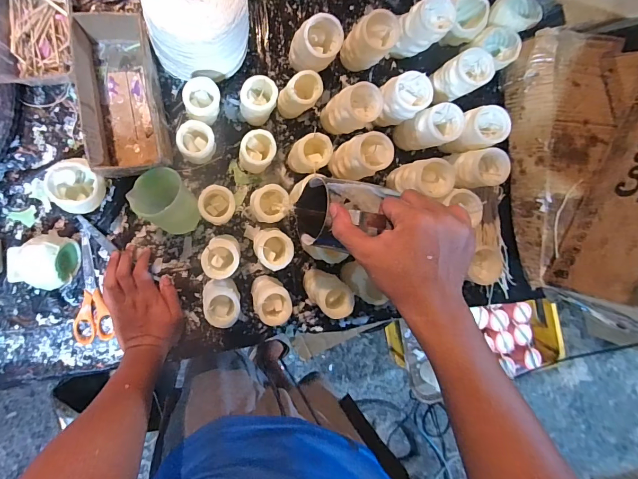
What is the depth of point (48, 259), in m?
0.49
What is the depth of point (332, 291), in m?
0.53
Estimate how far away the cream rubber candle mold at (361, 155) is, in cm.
57.0
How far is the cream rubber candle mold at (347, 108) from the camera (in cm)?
57.4
